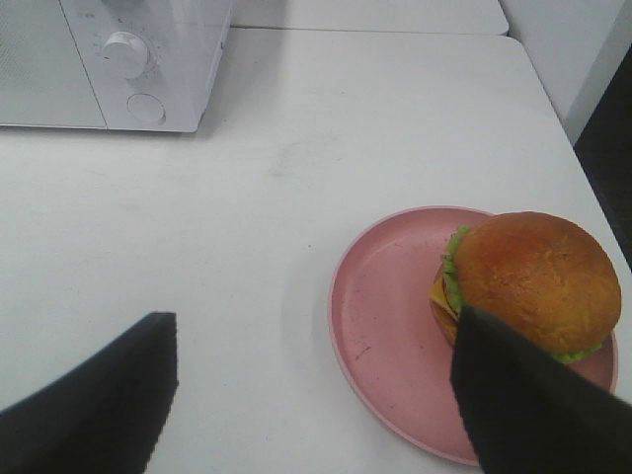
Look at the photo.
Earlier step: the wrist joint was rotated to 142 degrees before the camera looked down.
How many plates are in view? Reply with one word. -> One
What distance is pixel (276,35) from the camera at in inches? -> 26.7 in or so.
How far back from pixel (15,30) is pixel (604,61) along the optical axis in inches? -> Depth difference is 3.0 in.
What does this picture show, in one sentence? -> A burger sits on the right side of a round pink plate on a white surface, with dark gripper fingers at the bottom and a grey object with round knobs at the top left.
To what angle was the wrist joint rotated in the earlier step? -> The wrist joint was rotated to 142 degrees.
Depth ordering question: pixel (604,361) in front of the burger @ (533,281) relative to the camera? -> No.
Find the real distance, not the image one, between pixel (30,214) and the burger @ (533,281). Give it in inches. -> Estimated: 17.0 in.
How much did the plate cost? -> The photo can't show what the plate cost, so I can't tell.
